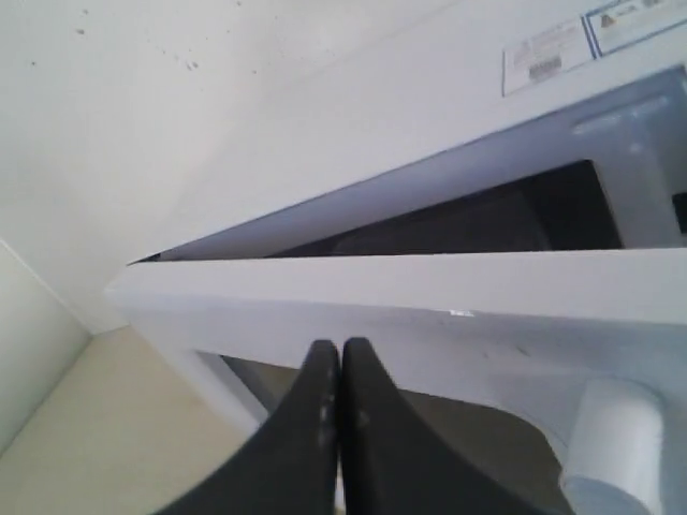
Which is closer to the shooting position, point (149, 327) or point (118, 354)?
point (149, 327)

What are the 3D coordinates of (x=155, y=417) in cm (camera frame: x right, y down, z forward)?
(-23.9, 23.3, 68.3)

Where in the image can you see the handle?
(612,440)

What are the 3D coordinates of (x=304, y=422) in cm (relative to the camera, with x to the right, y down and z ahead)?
(-0.6, 2.9, 8.2)

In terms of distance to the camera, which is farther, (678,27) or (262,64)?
(262,64)

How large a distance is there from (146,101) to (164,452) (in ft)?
1.35

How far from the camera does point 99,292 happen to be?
0.90 metres

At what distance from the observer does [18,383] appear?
2.805 ft

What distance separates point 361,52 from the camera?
541mm

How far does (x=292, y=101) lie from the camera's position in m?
0.54

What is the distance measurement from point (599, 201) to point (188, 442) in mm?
523

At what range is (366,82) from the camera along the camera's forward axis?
44.4cm

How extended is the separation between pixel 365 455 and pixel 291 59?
0.54 m

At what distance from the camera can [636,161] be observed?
0.800 feet

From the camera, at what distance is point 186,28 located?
1.863 ft

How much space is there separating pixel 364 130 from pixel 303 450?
29.7 centimetres

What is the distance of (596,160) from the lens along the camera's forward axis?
0.25m

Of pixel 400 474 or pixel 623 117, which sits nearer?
pixel 400 474
